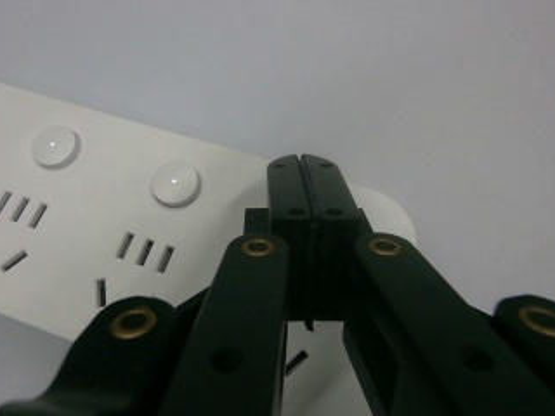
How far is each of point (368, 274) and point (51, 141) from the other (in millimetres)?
106

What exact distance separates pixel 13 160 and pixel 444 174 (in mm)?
153

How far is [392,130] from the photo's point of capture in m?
0.156

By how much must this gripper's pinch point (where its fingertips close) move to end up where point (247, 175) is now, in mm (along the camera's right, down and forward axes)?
(-14, -5, 8)

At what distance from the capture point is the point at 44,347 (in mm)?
128

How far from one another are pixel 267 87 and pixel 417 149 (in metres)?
0.069

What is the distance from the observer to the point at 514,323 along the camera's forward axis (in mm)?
60

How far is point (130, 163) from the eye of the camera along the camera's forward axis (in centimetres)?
11.7

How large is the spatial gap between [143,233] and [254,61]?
0.100 metres

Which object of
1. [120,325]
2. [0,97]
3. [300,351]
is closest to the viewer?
[120,325]

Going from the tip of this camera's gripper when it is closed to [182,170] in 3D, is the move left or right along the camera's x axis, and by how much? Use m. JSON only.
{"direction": "left", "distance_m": 0.033}

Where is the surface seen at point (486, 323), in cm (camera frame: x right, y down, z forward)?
(3.2, 1.8, 5.8)

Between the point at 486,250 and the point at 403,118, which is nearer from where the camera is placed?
the point at 486,250

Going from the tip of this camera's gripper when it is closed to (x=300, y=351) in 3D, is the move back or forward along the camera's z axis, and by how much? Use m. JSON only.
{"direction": "back", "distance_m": 0.018}

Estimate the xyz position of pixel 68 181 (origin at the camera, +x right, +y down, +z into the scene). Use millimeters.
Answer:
(-64, -8, 115)

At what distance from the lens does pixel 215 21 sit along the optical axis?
7.03 inches

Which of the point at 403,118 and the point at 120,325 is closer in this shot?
the point at 120,325

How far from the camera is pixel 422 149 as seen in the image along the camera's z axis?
0.153 meters

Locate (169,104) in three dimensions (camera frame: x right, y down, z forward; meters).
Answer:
(-0.047, -0.045, 0.163)

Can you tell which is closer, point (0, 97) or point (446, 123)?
point (0, 97)

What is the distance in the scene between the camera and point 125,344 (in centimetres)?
5.6

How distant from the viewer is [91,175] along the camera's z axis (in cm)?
11.5

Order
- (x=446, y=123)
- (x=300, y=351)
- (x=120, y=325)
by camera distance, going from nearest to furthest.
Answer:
(x=120, y=325)
(x=300, y=351)
(x=446, y=123)

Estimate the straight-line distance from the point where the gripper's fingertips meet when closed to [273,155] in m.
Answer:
0.050

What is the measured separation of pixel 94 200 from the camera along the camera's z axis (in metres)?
0.113

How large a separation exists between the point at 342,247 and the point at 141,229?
60mm

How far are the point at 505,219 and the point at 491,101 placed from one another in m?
0.053
